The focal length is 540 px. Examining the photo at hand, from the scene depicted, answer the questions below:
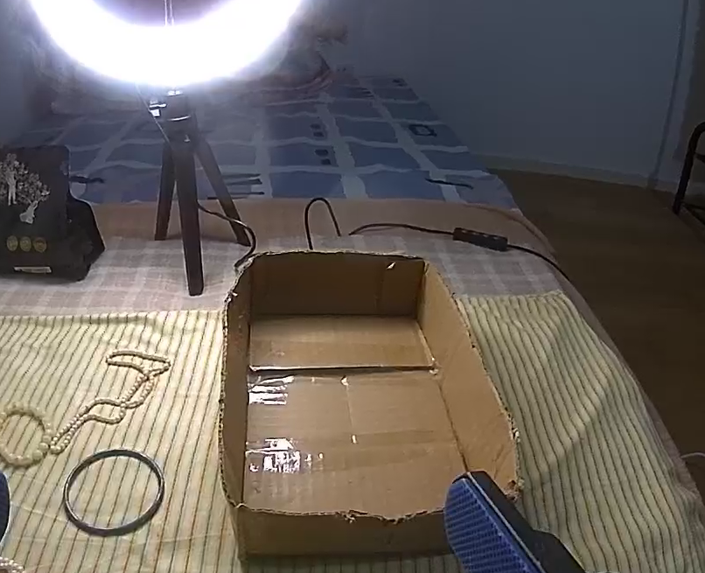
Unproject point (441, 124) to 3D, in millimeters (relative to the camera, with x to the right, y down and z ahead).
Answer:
(216, -368, 1198)

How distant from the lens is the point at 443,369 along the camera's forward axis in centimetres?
42.8

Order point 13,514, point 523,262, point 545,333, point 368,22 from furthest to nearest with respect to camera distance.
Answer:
point 368,22
point 523,262
point 545,333
point 13,514

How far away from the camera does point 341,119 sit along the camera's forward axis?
1165 millimetres

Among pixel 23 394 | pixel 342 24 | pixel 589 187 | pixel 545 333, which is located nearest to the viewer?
pixel 23 394

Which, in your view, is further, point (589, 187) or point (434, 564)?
point (589, 187)

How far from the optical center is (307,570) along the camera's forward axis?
28.7cm

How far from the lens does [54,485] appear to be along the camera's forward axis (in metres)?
0.308

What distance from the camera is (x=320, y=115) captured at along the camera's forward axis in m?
1.169

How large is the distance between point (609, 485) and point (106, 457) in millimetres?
373

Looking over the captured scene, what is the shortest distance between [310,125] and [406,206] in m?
0.462

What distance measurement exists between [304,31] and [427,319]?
916 millimetres

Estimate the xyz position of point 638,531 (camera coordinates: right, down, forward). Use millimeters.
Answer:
(218, 166, 321)

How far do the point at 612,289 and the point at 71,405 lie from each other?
1.296 meters

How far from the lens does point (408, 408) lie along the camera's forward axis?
15.95 inches

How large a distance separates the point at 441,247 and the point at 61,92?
1.013 metres

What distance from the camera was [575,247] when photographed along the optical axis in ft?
4.803

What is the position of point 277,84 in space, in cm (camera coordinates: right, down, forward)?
(-16.1, -48.3, 121.6)

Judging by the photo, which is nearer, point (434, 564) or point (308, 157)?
point (434, 564)

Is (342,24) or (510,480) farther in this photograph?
(342,24)

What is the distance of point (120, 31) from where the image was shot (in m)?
0.428

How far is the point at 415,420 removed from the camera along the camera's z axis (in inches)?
15.53

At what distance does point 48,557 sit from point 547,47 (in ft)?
6.488
